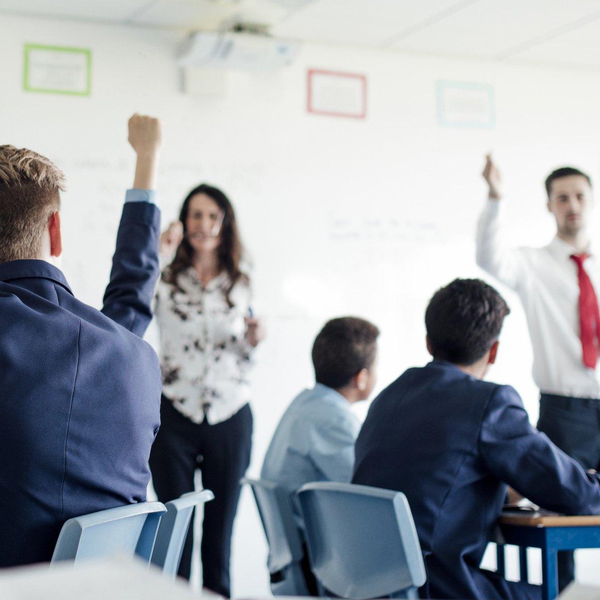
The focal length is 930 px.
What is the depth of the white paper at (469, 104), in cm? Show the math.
Opposite edges: (437, 104), (494, 104)
True size: about 29.1 cm
Size in pixels = 494 - 437 = 57 px
Distance from the camera = focal length * true size / size in pixels = 930 * 29.1 / 57 = 474.8 cm
